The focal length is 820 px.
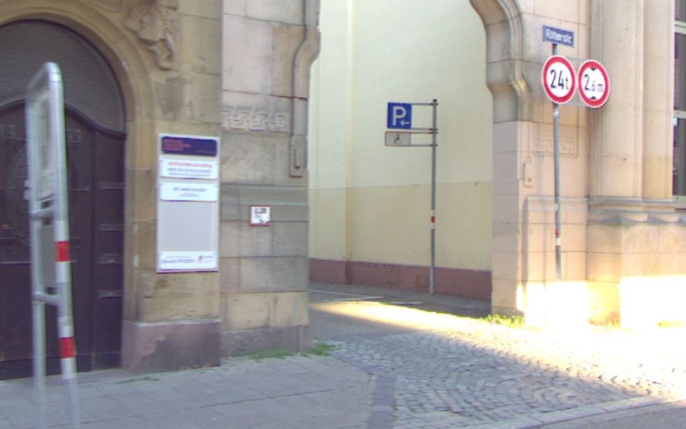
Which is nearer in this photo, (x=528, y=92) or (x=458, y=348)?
(x=458, y=348)

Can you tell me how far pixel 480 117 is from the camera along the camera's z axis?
13.0 m

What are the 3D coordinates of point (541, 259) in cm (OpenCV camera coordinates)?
(248, 55, 1108)

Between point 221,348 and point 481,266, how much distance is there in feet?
19.6

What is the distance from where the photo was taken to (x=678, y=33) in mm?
13850

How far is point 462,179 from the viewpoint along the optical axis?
13.3 metres

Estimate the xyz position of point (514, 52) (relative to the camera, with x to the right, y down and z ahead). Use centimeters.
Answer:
(212, -197, 1089)

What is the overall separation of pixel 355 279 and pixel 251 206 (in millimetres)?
7171

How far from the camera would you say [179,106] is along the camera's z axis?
24.2ft

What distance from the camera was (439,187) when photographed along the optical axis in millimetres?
13622

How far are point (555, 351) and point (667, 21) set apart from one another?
5748mm

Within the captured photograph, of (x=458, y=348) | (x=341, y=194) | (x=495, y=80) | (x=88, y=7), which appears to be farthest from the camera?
(x=341, y=194)

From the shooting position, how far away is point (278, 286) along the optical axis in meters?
8.43

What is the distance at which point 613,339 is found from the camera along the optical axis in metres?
10.2

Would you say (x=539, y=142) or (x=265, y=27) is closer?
(x=265, y=27)

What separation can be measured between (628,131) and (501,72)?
6.52 feet

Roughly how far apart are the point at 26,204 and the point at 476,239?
30.7 ft

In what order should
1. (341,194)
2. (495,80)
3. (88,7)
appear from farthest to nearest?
(341,194) → (495,80) → (88,7)

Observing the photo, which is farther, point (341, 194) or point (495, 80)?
point (341, 194)

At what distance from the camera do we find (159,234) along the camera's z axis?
7245 mm

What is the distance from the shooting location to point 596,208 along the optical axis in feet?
37.6

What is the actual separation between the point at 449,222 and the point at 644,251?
2.96 meters

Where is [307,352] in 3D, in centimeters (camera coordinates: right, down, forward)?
(-38, 135, 838)
